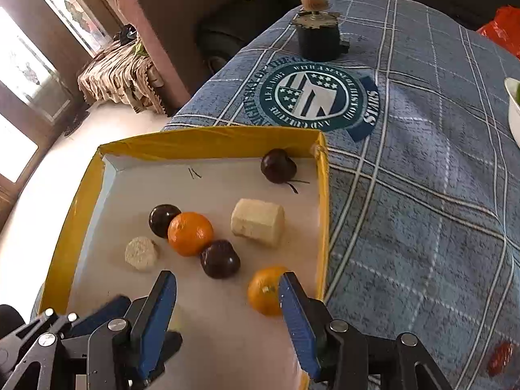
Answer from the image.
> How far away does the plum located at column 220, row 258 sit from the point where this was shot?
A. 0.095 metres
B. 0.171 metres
B. 0.171 metres
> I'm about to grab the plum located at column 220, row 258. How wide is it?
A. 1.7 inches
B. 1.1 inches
B. 1.1 inches
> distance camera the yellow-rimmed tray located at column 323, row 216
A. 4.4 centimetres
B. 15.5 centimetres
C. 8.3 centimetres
B. 15.5 centimetres
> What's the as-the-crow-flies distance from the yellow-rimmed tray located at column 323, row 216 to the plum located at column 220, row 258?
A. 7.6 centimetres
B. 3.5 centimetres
A. 7.6 centimetres
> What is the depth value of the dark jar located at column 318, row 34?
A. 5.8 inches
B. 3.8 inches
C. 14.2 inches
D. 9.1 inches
D. 9.1 inches
